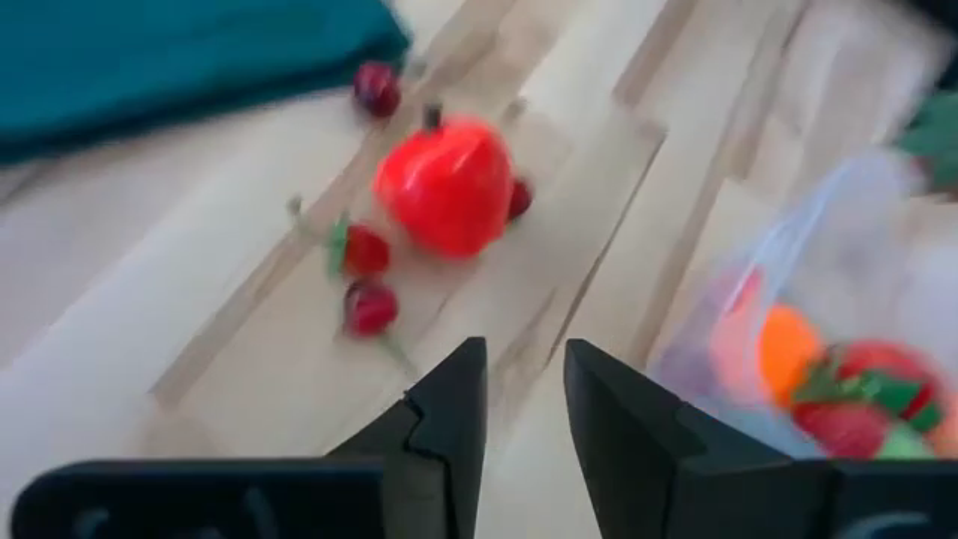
Input: Does nudging the big red glossy fruit at pixel (443,177) toward the left edge of the picture mean closing in on the strawberry at pixel (856,433) sideways?
Output: no
Input: If a reach ended at the big red glossy fruit at pixel (443,177) instead of the strawberry at pixel (856,433), which way must the arm go to fix it, right or left?
Output: right
Input: If a loop walks image rows from top to bottom, which of the strawberry at pixel (856,433) or the big red glossy fruit at pixel (443,177) does it hit last?
Output: the strawberry
